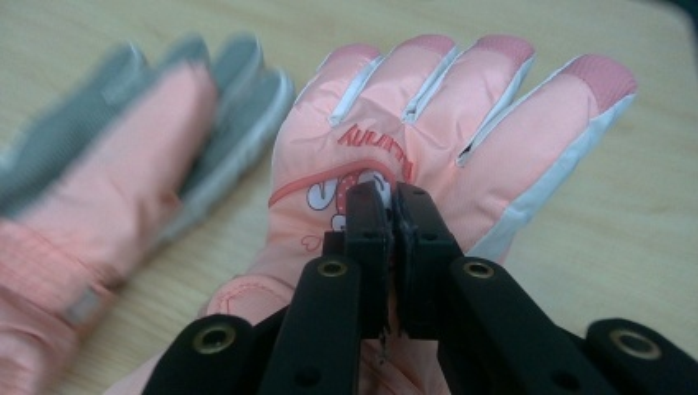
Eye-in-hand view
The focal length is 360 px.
1. Find the distance between the spot at pixel [420, 224] and the spot at pixel [632, 264]. Report lengths in cm. Number only.
19.2
2. Pick the nearer of the spot at pixel [252, 193] and the spot at pixel [114, 257].
spot at pixel [114, 257]
3. I want to know how far the spot at pixel [114, 257] is from the spot at pixel [400, 308]. Report lengths in cm. Number only.
12.3
4. What is the depth value of the spot at pixel [48, 43] (cm)? Number only.
23.5
5. How far is the spot at pixel [632, 264] from me, looking through this camera (cm)? Number only.
20.4
6. Tell me how far into the scene the spot at pixel [400, 308] sits, measured from the camera. Report lengths in cm. Number only.
8.5
